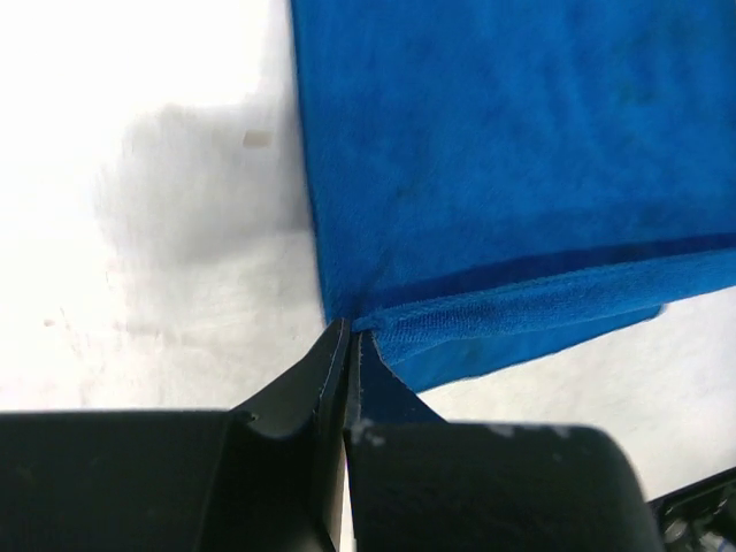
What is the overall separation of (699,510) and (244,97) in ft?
1.92

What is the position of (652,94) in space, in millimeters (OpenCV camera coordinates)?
(171, -111, 267)

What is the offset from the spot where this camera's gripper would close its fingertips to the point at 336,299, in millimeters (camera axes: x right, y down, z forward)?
(-10, -7, 89)

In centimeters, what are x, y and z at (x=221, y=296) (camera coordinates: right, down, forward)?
(-7.3, 0.7, 22.8)

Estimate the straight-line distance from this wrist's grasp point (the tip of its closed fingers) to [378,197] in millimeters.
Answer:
96

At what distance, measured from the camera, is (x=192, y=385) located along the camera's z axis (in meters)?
0.24

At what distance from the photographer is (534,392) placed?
1.099 feet

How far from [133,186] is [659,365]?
0.42 metres

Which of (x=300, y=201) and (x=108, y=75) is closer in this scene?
(x=108, y=75)

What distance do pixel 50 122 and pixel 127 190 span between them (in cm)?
3.7

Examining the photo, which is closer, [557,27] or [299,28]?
[299,28]

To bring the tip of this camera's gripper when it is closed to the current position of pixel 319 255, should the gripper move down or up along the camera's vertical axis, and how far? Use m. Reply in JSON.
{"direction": "up", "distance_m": 0.030}

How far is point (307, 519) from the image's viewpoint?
6.5 cm

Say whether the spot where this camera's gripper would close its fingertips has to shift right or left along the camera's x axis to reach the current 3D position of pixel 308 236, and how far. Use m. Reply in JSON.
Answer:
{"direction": "left", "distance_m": 0.024}

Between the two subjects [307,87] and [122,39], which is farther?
[307,87]

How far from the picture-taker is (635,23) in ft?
0.83

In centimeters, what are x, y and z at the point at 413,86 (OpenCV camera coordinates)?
(2.3, -9.3, 21.6)

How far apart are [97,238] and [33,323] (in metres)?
0.05

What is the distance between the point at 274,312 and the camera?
0.24 m

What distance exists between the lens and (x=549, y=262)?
0.25 meters

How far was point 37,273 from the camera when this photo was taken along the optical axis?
0.20m

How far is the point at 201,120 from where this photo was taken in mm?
200

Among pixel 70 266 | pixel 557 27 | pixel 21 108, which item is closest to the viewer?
pixel 21 108

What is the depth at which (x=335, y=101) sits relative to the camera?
212mm

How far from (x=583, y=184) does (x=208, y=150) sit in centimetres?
20.2

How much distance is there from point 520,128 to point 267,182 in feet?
0.44

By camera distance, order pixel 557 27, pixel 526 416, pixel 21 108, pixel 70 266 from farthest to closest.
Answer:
pixel 526 416
pixel 557 27
pixel 70 266
pixel 21 108
